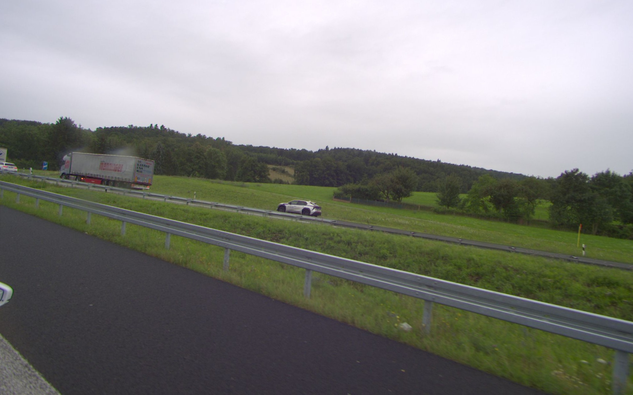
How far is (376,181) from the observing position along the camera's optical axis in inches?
2094

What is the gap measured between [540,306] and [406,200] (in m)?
56.8

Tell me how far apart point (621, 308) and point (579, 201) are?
58.8 meters

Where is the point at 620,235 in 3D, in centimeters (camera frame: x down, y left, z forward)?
(443, -4746, 5103)

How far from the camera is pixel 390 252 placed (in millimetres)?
8804

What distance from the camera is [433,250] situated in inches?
346

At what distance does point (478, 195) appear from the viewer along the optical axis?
185 feet

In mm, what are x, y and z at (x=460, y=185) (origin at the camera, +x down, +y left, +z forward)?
(-3584, -25009, 57299)

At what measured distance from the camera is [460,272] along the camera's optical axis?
24.8 ft

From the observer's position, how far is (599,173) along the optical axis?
5631cm

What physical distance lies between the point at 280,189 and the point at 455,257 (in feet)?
176

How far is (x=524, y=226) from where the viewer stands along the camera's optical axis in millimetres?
46858

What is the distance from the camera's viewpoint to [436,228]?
3407cm

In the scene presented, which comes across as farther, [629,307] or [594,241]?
[594,241]

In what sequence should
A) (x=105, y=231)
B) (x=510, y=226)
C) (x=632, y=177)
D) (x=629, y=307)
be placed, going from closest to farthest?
(x=629, y=307)
(x=105, y=231)
(x=510, y=226)
(x=632, y=177)

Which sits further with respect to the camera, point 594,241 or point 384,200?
point 384,200

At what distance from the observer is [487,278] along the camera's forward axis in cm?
728

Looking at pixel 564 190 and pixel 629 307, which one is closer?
pixel 629 307

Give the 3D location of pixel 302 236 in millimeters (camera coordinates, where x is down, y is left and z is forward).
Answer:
(894, 461, 9931)

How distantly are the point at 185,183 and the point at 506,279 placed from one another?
53.3m

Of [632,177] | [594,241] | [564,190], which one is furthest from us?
[632,177]

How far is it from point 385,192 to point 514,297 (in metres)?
49.0

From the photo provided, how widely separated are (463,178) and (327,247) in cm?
5426
